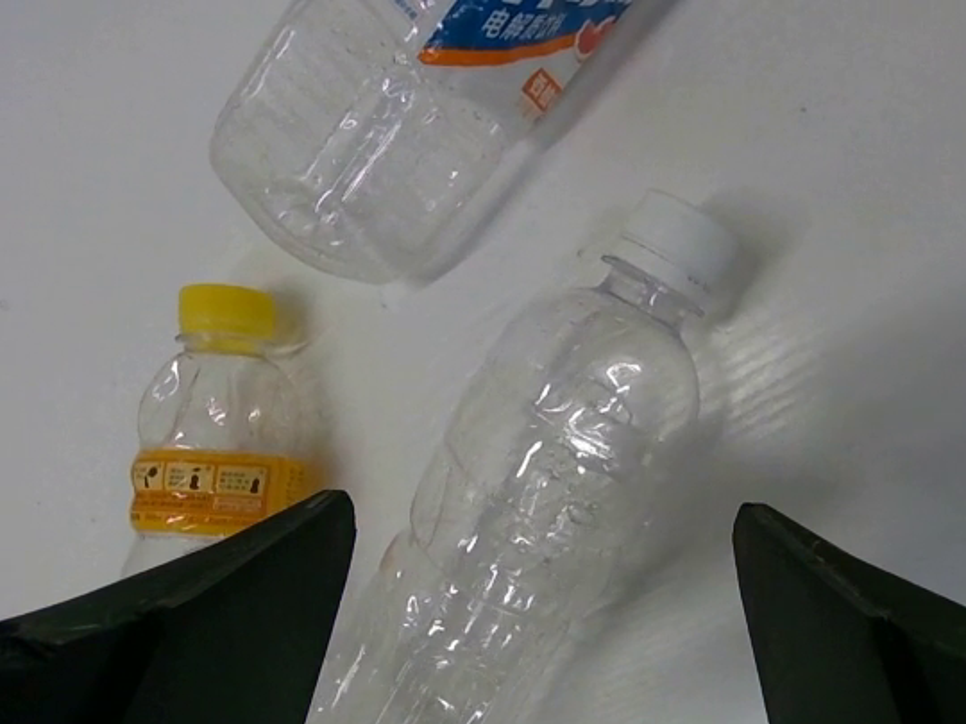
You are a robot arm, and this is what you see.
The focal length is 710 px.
Q1. In the camera image, is it false that the white cap at (669, 240) isn't on the yellow-capped bottle at (217, 469)'s right?
(a) yes (b) no
A1. a

Q2. Tracing a straight line with your finger from the white cap at (669, 240) toward the yellow-capped bottle at (217, 469), do you move right or left?
(a) left (b) right
A2. a

Q3. Going from the bottom of the image toward the top, which do you get to later: the white cap at (669, 240) or the yellow-capped bottle at (217, 469)?
(a) the white cap (b) the yellow-capped bottle
A3. a

